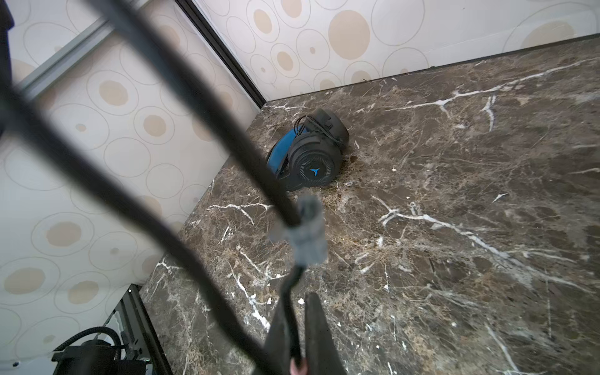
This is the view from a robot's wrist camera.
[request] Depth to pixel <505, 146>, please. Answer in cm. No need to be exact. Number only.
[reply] 29
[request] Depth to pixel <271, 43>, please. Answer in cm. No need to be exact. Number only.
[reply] 63
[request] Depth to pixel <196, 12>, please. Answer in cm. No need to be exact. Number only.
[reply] 65
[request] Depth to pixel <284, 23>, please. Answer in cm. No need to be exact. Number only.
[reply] 56
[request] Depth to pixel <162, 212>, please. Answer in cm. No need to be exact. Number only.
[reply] 67
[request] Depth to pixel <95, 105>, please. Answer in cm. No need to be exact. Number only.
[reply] 54
